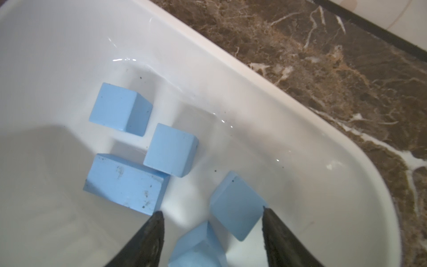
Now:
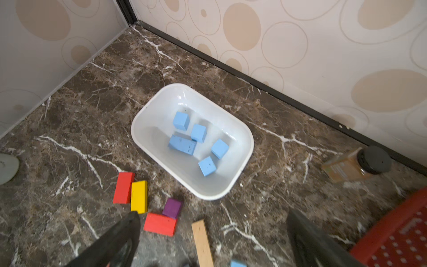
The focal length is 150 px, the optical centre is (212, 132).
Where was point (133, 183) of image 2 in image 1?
out of view
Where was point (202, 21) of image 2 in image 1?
out of view
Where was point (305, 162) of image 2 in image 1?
out of view
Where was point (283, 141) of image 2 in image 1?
[412, 168]
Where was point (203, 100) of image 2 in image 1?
[185, 41]
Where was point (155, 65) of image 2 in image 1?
out of view
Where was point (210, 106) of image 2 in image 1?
[211, 68]
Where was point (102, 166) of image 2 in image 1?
out of view
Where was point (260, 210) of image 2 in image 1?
out of view
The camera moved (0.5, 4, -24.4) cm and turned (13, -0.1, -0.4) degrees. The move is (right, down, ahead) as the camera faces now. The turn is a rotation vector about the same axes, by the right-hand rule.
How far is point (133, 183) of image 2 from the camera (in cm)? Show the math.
Same point in image 1: out of view, so can't triangulate
Depth by eye ~ 32.4 cm
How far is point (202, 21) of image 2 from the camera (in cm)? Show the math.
Same point in image 1: out of view, so can't triangulate
Depth by eye ~ 41.9 cm
